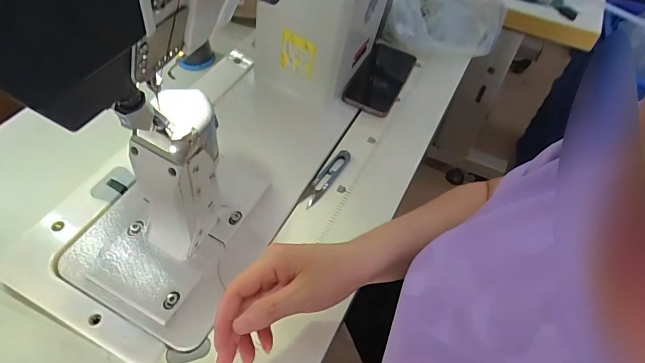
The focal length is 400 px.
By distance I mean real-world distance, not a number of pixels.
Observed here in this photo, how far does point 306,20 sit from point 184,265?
46.9 centimetres

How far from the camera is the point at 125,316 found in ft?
1.327

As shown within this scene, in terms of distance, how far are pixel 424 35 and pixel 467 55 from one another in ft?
0.341

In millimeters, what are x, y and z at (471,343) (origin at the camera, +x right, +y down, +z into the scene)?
(93, 101, 250)

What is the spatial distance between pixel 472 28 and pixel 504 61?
0.544 m

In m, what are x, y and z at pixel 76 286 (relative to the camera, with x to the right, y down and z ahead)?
(-0.252, 0.107, 0.411)

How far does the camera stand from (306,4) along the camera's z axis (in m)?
0.644

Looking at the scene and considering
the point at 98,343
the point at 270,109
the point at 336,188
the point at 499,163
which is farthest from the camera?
the point at 499,163

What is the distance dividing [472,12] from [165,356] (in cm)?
72.6

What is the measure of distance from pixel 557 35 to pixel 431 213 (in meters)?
0.591

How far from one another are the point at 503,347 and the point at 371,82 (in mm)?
502

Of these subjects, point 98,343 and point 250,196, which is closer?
point 98,343

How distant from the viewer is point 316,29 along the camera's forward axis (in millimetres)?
731

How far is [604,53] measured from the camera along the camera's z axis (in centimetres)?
117.3

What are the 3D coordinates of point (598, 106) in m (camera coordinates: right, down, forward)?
(0.814, -0.221, 1.183)

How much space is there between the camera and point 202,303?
0.419m

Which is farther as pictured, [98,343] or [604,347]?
[98,343]

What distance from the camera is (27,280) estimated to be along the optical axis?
1.336 feet

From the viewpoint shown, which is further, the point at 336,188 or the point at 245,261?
the point at 336,188

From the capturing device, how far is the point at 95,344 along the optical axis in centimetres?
38.8

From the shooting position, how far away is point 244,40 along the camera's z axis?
66.1cm

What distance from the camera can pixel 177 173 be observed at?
329 millimetres

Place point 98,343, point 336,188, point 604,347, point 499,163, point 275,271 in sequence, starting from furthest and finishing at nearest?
1. point 499,163
2. point 336,188
3. point 98,343
4. point 275,271
5. point 604,347
